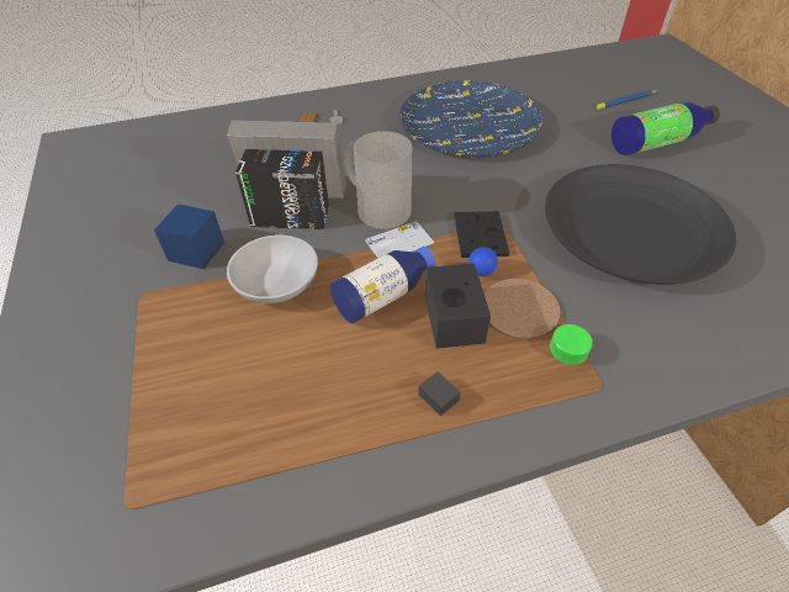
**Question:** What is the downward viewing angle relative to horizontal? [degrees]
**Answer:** 48

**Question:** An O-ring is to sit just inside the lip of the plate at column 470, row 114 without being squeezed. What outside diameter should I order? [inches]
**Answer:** 9.9

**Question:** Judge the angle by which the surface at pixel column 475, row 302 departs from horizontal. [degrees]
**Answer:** 0

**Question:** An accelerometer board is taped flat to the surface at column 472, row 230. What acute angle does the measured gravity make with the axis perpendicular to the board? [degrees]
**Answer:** 2

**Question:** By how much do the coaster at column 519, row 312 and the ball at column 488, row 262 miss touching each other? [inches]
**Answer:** 0.5

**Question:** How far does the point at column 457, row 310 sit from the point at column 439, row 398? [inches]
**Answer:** 4.1

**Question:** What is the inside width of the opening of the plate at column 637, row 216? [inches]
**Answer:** 9.9

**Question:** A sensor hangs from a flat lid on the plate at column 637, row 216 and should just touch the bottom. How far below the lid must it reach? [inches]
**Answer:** 1.1

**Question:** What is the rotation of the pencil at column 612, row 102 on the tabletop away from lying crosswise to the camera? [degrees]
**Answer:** 25

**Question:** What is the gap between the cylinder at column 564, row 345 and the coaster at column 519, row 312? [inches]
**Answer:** 0.4

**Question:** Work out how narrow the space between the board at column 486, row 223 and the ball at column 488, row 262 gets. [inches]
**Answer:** 0.5

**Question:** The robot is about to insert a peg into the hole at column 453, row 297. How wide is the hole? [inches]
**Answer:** 1.2

